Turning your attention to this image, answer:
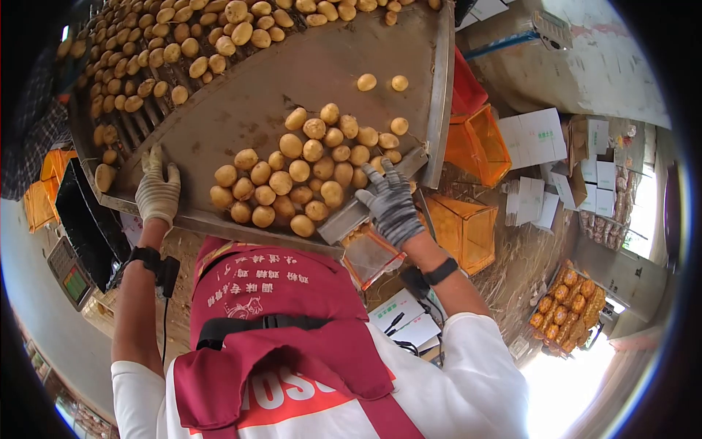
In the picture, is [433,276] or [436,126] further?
[436,126]

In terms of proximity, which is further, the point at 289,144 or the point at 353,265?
the point at 353,265

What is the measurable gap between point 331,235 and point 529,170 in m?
1.80

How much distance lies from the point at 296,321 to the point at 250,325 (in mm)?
56

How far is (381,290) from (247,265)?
130.9 centimetres

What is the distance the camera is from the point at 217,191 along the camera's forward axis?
1.198 feet

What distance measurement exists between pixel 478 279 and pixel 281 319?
1941mm

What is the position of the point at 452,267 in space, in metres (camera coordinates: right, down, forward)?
(0.196, 0.088, 0.355)

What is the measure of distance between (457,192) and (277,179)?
1329 mm

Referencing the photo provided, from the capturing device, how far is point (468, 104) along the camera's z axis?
70.9cm

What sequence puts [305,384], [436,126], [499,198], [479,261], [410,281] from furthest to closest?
[499,198], [479,261], [436,126], [410,281], [305,384]

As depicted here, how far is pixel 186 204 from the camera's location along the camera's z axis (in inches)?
14.81

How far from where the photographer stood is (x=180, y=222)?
0.35 metres

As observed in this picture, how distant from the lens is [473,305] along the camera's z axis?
0.32m

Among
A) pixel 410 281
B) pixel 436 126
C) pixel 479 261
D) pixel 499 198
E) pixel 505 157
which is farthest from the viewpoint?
pixel 499 198

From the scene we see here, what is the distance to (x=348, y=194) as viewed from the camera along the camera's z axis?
485 millimetres

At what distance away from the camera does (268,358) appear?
168mm

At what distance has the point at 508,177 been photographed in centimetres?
143.8

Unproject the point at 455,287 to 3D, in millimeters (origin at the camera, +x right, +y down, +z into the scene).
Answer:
(196, 120, 335)

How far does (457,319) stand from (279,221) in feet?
1.20

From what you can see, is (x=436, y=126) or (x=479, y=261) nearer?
(x=436, y=126)

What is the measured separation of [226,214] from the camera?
16.31 inches

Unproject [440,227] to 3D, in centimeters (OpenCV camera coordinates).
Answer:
(55.0, 5.7, 116.3)
